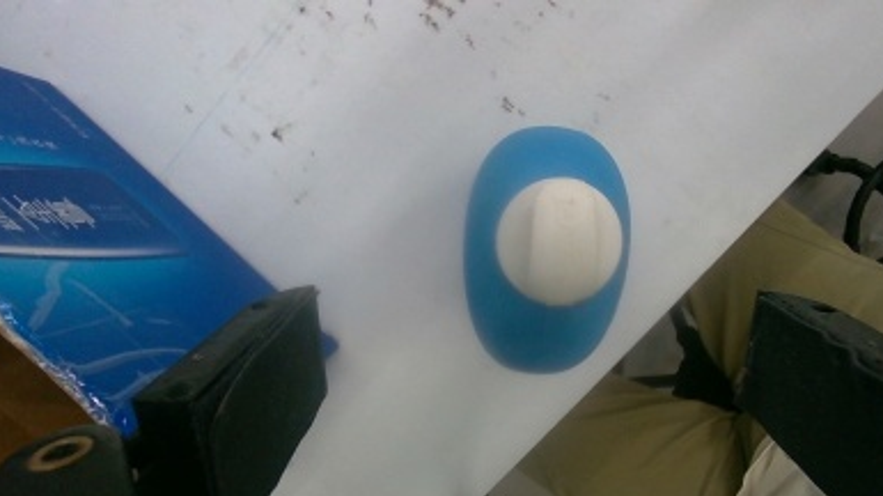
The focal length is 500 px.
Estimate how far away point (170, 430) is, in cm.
6.1
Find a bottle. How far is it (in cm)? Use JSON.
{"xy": [547, 249], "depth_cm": 12.3}
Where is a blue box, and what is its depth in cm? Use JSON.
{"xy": [92, 265], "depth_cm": 20.6}
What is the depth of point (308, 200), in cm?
31.5
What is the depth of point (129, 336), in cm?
19.2
